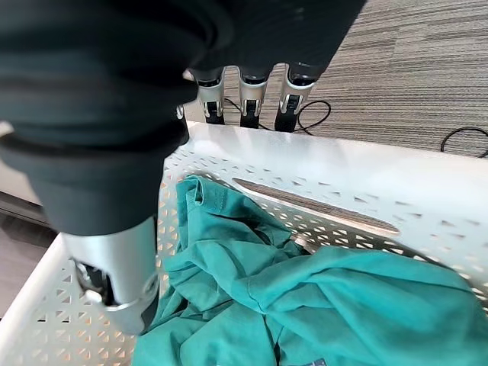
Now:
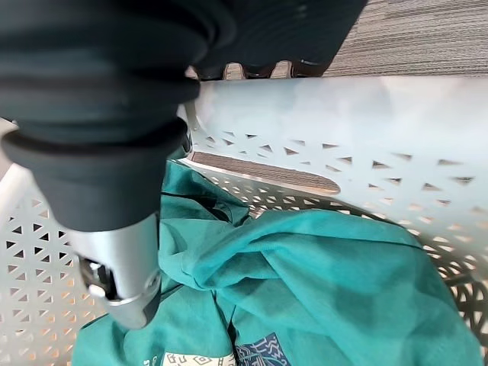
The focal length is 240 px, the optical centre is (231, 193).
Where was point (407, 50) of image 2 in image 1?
[446, 74]
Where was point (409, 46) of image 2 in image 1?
[448, 69]
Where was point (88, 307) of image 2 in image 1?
hidden
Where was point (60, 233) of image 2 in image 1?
hidden
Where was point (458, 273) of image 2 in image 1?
out of view
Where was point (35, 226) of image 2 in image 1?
hidden
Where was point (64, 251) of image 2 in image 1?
hidden
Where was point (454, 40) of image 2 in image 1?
out of view
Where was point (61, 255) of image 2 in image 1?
hidden
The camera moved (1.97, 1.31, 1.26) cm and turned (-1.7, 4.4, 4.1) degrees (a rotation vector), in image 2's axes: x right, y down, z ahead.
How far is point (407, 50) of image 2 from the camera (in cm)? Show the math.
Same point in image 1: (446, 74)
Lens distortion: small
Without the rotation = (446, 74) rotated by (1.7, -4.4, -4.1) degrees = (409, 59)
Shift in y = 59 − 50 = 9 px, too small to triangulate
Depth ≈ 65.7 cm
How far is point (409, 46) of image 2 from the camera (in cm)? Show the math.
Same point in image 1: (448, 69)
Lens distortion: small
Without the rotation = (448, 69) rotated by (1.7, -4.4, -4.1) degrees = (411, 54)
Shift in y = 54 − 46 = 8 px, too small to triangulate
Depth ≈ 66.1 cm
